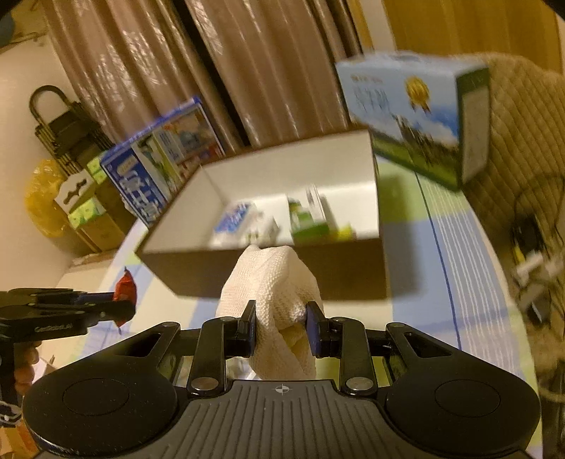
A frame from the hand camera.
[request] Give me the range from the camera to point (390, 143).
a) 45cm b) 30cm
[reply] a
[request] distance camera point (331, 421)
a) 5cm b) 10cm c) 2cm d) 1cm
[reply] a
[request] depth of point (268, 190)
a) 86cm b) 53cm
[reply] b
